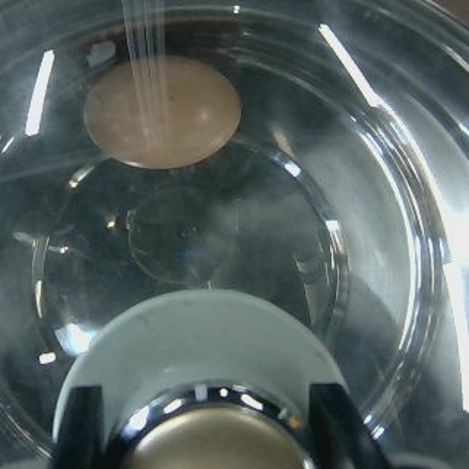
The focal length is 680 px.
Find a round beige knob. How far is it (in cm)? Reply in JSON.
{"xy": [219, 465], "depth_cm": 13.0}
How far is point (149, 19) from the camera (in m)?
0.220
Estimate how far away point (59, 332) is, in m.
0.296
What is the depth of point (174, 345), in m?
0.151
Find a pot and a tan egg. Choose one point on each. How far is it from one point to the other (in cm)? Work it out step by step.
Pot: pixel (197, 104), depth ≈ 25.5 cm
Tan egg: pixel (161, 111), depth ≈ 25.5 cm
Difference in the image plane ≈ 1.4 cm
Depth difference = 25.5 - 25.5 = 0.0 cm
Total distance = sqrt(difference in the image plane^2 + depth difference^2) = sqrt(1.4^2 + 0.0^2) = 1.4 cm
